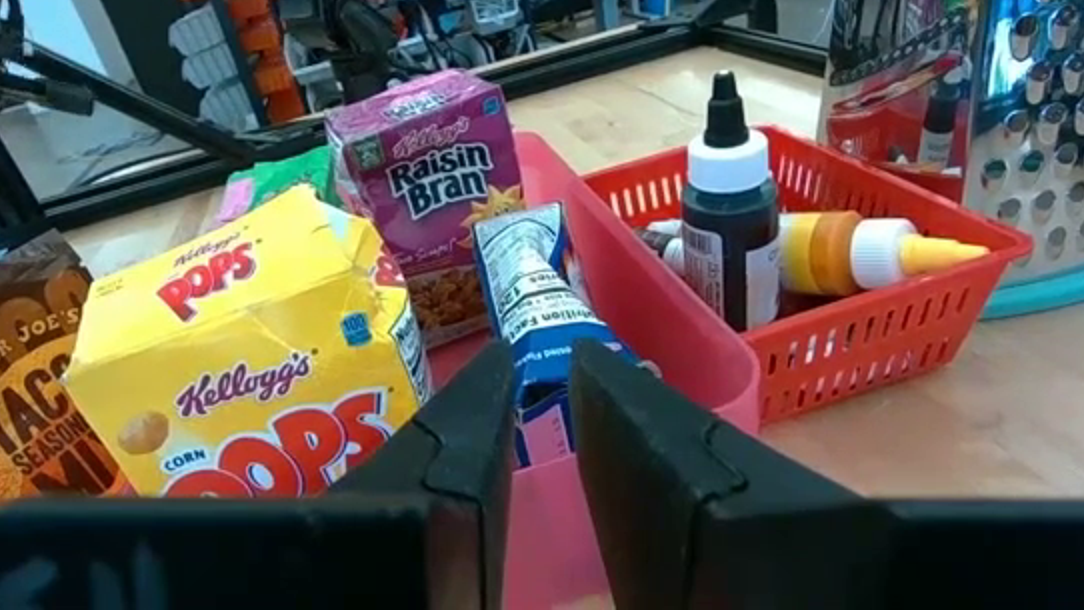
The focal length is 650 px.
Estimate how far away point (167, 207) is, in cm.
62.0
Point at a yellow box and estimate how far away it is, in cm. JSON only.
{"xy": [247, 377], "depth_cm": 13.6}
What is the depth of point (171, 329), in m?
0.131
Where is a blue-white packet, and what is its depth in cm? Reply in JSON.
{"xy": [541, 317], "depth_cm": 18.7}
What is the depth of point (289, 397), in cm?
14.1
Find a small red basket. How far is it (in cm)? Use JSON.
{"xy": [883, 337], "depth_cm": 22.1}
